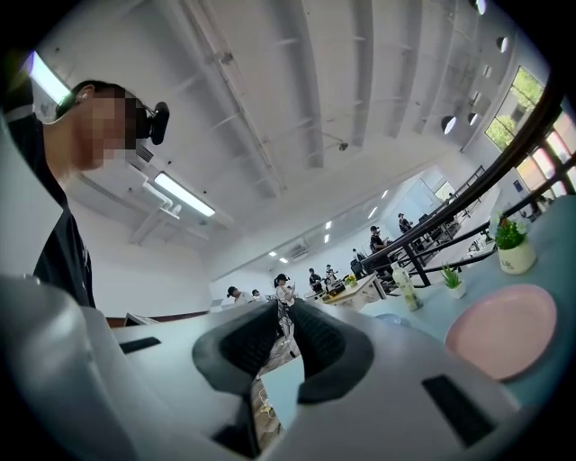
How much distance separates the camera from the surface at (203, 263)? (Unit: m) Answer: 3.32 m
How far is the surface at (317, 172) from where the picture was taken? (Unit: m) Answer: 3.37 m
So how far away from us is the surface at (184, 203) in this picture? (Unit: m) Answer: 2.20 m
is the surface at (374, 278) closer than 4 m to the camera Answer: yes
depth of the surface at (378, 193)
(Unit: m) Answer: 2.87 m
